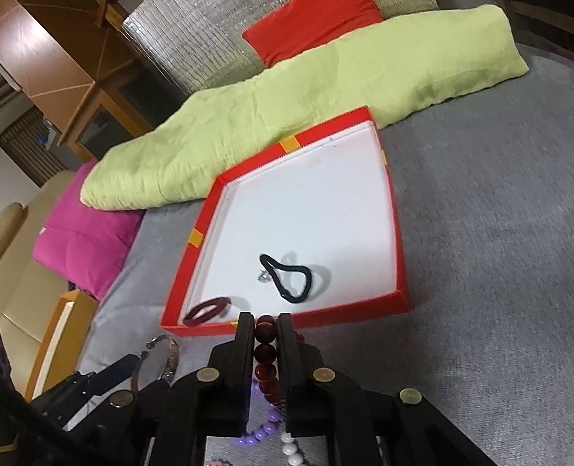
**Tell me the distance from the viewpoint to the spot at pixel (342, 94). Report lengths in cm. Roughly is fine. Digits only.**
36

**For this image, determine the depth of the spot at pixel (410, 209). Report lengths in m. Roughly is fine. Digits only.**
0.23

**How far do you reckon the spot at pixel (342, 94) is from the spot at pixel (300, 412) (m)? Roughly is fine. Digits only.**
0.39

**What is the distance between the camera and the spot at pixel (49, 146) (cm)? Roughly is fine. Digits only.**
317

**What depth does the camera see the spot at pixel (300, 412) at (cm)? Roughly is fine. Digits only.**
7

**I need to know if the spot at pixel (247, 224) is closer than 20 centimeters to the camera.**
No.

